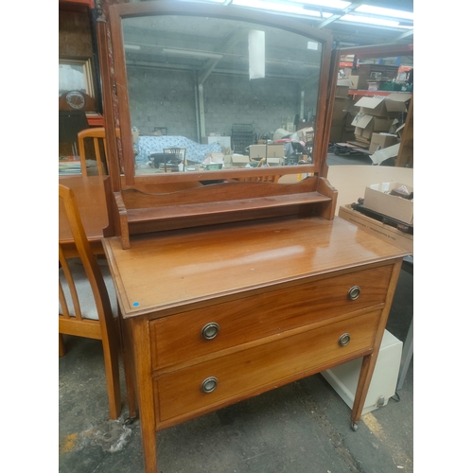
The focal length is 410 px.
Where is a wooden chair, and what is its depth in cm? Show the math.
Location: (89, 302)
Opposite edges: (61, 186), (115, 417)
Size in the image = sqrt((115 - 61)^2 + (417 - 186)^2) = 237 px
Real size: about 101.4 cm
Depth = focal length * real size / size in the image = 410 * 101.4 / 237 = 175.4 cm
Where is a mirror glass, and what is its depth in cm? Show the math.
Location: (218, 93)
Opposite edges: (128, 81), (315, 106)
Size in the image = sqrt((315 - 128)^2 + (106 - 81)^2) = 189 px
Real size: about 66.6 cm
Depth = focal length * real size / size in the image = 410 * 66.6 / 189 = 144.5 cm
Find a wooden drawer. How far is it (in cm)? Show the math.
Location: (263, 315)
Opposite edges: (151, 345), (388, 281)
Size in the image = sqrt((388 - 151)^2 + (345 - 281)^2) = 245 px
Real size: about 79.3 cm
Depth = focal length * real size / size in the image = 410 * 79.3 / 245 = 132.7 cm
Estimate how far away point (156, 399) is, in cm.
130.0
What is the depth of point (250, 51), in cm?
145.4
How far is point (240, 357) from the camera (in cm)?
138.0
